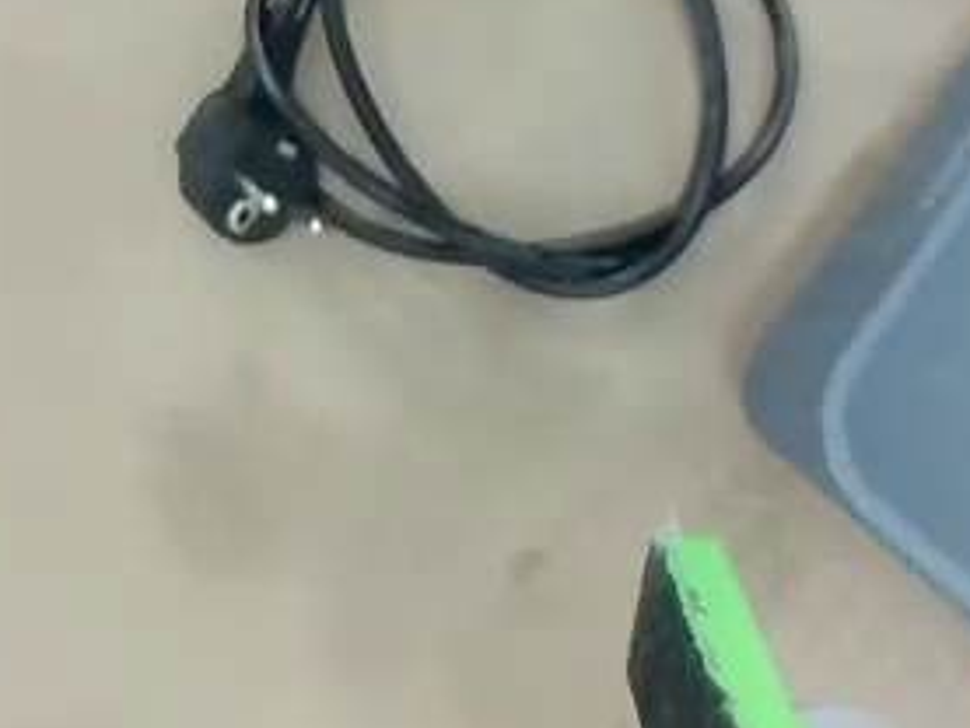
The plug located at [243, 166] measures 3.3 centimeters across.
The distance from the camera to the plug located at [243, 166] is 35.2 centimeters.
